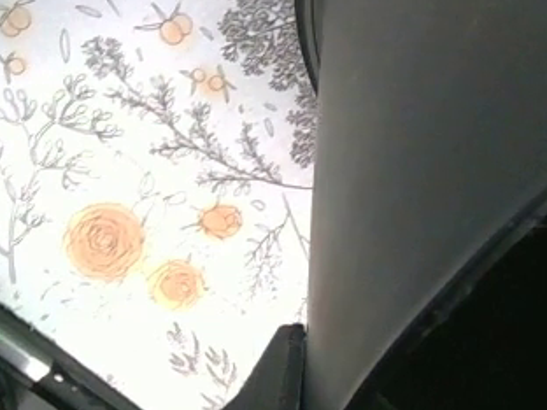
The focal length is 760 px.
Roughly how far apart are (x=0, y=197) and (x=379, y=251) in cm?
30.0

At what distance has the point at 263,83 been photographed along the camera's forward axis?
1.203 ft

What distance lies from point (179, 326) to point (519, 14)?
1.057ft

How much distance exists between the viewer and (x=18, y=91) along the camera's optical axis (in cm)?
34.7

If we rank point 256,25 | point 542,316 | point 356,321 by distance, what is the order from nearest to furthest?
point 356,321 → point 542,316 → point 256,25

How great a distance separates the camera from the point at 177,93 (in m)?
0.36

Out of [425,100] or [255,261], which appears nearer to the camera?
[425,100]

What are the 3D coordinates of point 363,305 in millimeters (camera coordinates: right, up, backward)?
(11, -12, -87)

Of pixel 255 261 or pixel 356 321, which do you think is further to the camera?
pixel 255 261

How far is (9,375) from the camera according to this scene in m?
0.37

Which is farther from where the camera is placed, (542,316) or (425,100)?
(542,316)

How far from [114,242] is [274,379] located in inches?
10.64

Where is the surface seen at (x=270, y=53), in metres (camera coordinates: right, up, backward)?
(0.000, 0.072, -0.364)

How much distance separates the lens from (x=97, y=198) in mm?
364

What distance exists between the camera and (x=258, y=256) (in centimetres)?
38.5

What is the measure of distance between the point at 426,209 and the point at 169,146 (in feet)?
0.96

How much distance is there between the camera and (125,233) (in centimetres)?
37.0

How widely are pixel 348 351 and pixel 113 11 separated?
0.29 metres

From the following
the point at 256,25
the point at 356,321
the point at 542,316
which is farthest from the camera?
the point at 256,25

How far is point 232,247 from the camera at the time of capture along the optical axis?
0.38m

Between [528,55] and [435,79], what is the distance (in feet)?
0.05

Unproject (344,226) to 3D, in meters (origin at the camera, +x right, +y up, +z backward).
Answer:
(0.010, -0.003, -0.103)

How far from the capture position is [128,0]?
348 millimetres
